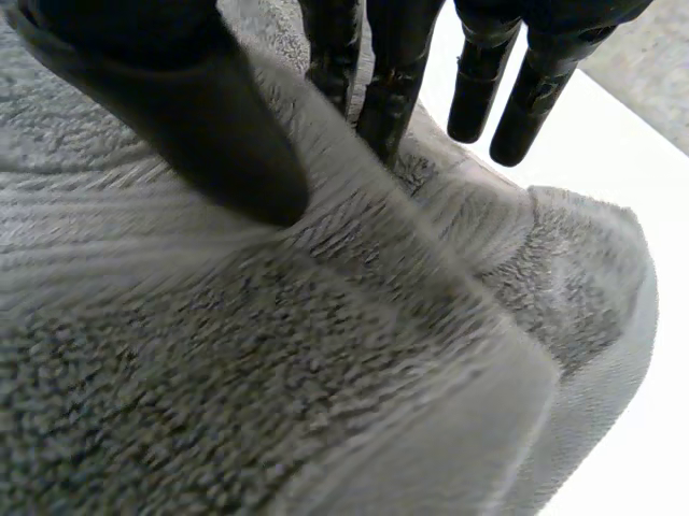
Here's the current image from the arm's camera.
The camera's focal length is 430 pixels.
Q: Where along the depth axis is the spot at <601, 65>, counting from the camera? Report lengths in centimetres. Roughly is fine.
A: It's about 54cm away.
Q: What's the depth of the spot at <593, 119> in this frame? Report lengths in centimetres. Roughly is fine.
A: Around 45cm.
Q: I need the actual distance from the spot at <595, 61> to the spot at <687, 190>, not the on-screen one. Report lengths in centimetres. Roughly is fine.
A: My estimate is 22cm.
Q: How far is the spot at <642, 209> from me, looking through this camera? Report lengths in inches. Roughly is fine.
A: Looks like 15in.
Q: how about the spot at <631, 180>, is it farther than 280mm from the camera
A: Yes.
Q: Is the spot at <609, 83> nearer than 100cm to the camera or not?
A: Yes.
